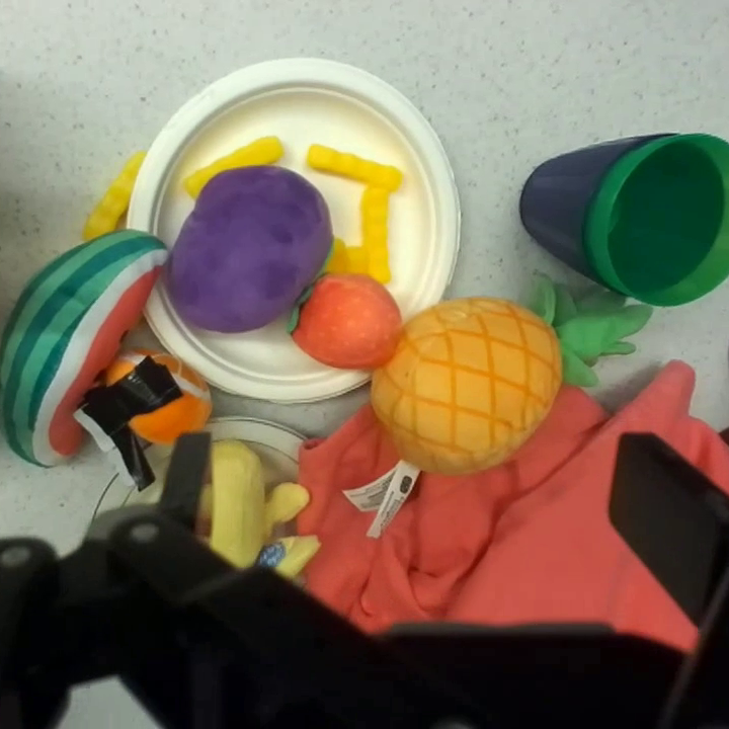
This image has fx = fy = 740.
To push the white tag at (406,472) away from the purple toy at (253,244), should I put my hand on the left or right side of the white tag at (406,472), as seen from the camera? left
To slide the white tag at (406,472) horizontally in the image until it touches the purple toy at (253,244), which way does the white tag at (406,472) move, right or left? left
